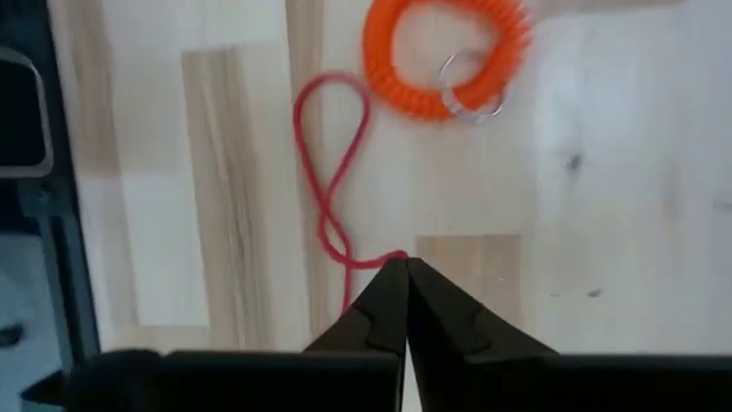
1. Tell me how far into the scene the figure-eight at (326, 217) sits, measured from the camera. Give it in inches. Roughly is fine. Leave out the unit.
6
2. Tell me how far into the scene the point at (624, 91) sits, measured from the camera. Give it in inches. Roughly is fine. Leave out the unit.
5
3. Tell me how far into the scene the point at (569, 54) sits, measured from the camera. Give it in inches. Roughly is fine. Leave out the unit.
5
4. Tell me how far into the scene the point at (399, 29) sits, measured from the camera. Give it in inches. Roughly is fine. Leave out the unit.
5
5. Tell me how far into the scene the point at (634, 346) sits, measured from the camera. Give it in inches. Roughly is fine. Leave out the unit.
5
